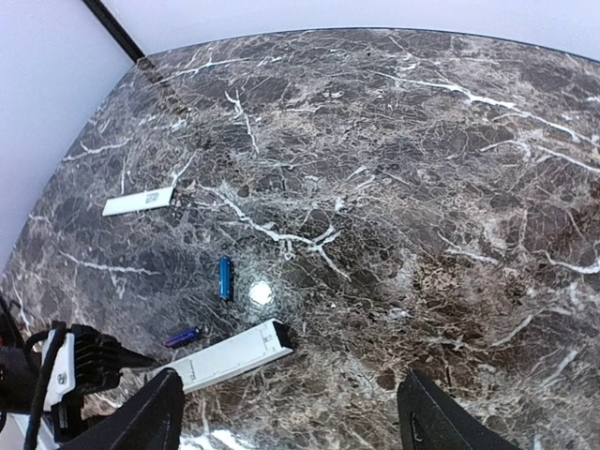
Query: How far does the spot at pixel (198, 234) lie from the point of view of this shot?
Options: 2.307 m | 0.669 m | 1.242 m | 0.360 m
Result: 0.360 m
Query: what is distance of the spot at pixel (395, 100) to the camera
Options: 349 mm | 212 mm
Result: 349 mm
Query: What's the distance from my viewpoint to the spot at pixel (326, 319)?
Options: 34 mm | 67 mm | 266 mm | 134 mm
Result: 266 mm
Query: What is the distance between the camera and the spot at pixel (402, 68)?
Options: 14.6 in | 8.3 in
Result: 14.6 in
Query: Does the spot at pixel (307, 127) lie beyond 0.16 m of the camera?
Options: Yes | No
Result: Yes
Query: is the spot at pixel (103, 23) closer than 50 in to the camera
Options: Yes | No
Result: Yes
